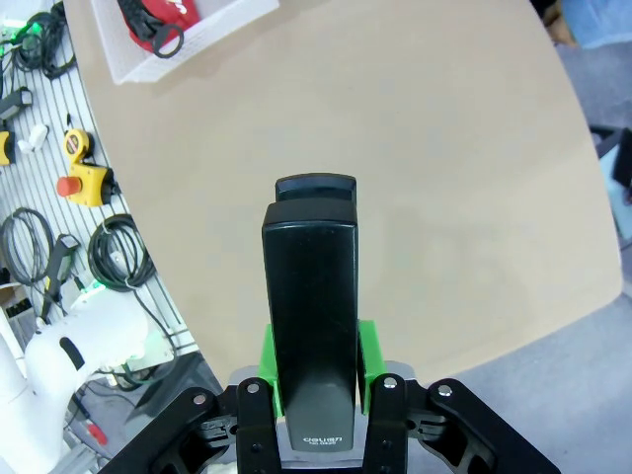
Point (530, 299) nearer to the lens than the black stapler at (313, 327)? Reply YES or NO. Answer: NO
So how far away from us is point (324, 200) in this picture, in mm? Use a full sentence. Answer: From the viewpoint of this photo, point (324, 200) is 114 millimeters away.
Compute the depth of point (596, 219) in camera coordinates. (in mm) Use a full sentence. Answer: From the viewpoint of this photo, point (596, 219) is 350 millimeters away.
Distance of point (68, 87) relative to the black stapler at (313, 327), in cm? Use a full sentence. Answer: Going straight from the black stapler at (313, 327) to point (68, 87) covers 78.8 centimeters.
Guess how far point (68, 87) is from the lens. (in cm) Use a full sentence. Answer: The estimated depth of point (68, 87) from the camera is 58.0 centimeters.
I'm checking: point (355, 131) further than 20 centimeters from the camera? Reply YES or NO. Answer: YES
